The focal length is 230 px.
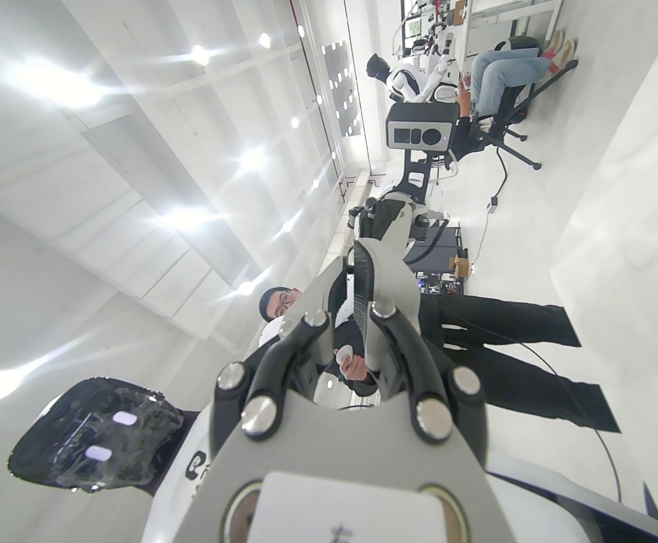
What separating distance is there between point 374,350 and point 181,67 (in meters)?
4.021

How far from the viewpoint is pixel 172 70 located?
265.3 cm

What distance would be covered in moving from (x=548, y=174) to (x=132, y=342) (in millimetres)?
4249

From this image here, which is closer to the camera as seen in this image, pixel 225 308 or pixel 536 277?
pixel 536 277

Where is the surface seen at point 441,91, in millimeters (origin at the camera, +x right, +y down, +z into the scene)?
(945, -1657, 2337)

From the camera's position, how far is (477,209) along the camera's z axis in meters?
3.597

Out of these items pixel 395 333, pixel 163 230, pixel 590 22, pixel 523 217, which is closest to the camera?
pixel 395 333

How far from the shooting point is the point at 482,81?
1.689m

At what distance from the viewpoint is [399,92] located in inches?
94.86

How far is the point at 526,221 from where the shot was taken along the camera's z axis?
81.57 inches

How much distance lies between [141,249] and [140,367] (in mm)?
1310

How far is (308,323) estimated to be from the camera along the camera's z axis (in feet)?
0.272

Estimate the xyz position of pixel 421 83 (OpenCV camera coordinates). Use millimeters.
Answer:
(756, -1765, 2369)

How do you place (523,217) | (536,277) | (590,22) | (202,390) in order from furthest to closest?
(202,390) → (523,217) → (536,277) → (590,22)

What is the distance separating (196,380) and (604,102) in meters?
4.500

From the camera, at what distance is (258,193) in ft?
12.613

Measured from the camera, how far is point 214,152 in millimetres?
3118

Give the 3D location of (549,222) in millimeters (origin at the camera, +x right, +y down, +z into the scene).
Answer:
(1519, -236, 1736)

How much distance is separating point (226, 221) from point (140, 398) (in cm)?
322.6

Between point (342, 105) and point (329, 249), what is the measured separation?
3914mm

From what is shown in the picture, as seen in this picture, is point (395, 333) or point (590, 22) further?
point (590, 22)

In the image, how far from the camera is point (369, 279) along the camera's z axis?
0.103 m

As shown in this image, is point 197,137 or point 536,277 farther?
point 197,137
